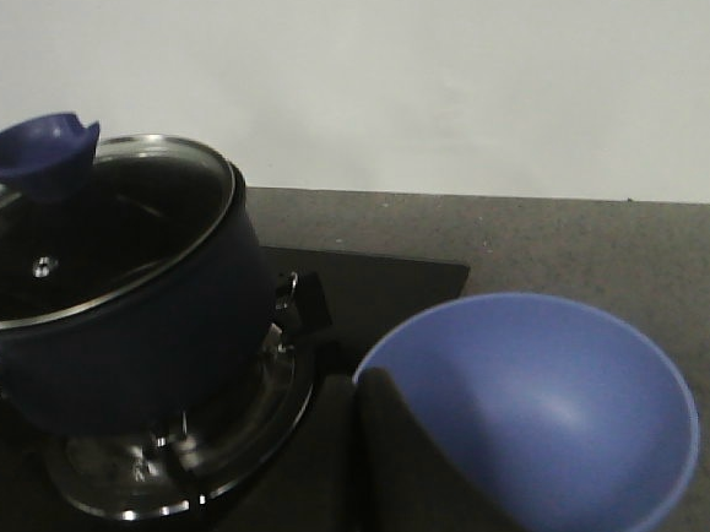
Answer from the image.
Question: How far is the spot at pixel (16, 3) from where the picture was taken? (Unit: inches) Digits only.
Answer: 22

Question: If you measured from the camera, would the spot at pixel (522, 445) or the spot at pixel (108, 359) be closer?
Answer: spot at pixel (108, 359)

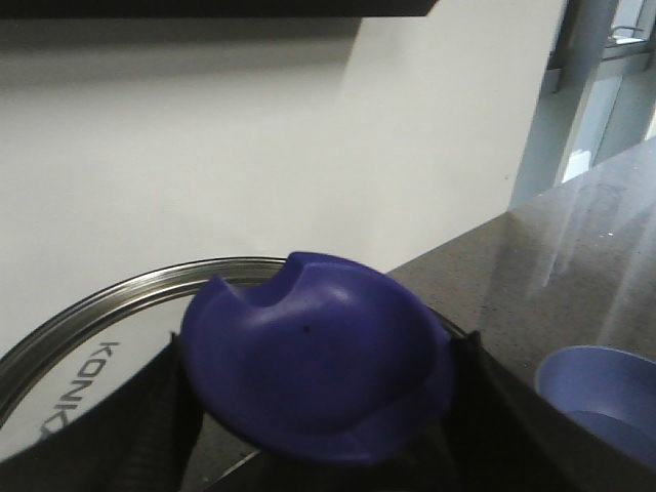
Question: How far is the spot at pixel (78, 131) from where the picture was taken? (Unit: inches) Digits only.
Answer: 12

Question: If you measured from the camera, would the spot at pixel (555, 290) or the spot at pixel (29, 455) be closer?
Answer: spot at pixel (29, 455)

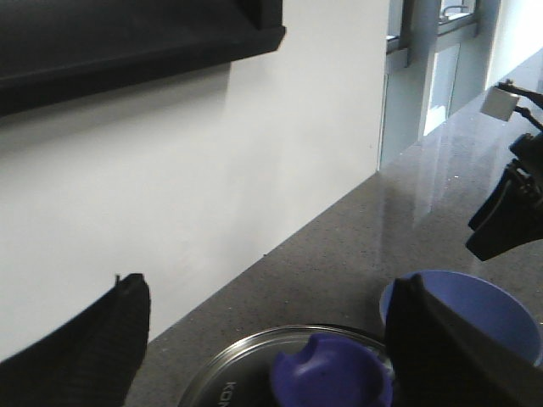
Question: How far is the spot at pixel (105, 233) from where the picture was taken? (Unit: inches) Digits only.
Answer: 15

Question: If you measured from the camera, would the spot at pixel (269, 235) or the spot at pixel (153, 82) be closer?
Answer: spot at pixel (153, 82)

